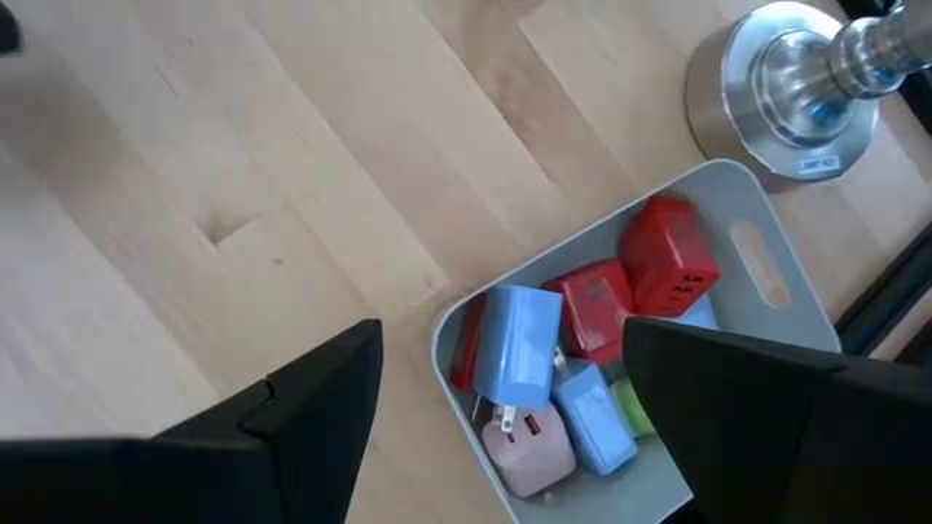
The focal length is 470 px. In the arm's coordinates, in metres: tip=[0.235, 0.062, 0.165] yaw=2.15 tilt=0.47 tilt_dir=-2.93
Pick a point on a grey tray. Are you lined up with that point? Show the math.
Grey tray: at (757, 239)
Going straight down, the gripper lands at: (426, 312)
Error right in the image: about 0.178 m
Error up in the image: about 0.042 m
Image right, in the arm's axes = (cos(yaw), sin(yaw)) = (cos(2.15), sin(2.15)) = (-0.547, 0.837)
Image up, in the arm's axes = (-sin(yaw), cos(yaw)) = (-0.837, -0.547)
Move = error right * image right + error up * image up = 0.178 * (-0.547, 0.837) + 0.042 * (-0.837, -0.547) = (-0.133, 0.126) m
Target = tip + move = (0.235, 0.062) + (-0.133, 0.126) = (0.102, 0.188) m
Distance to move = sqrt((-0.133)^2 + 0.126^2) = 0.183 m
Lined up (within 0.02 m)? 0.183 >= 0.02, so no
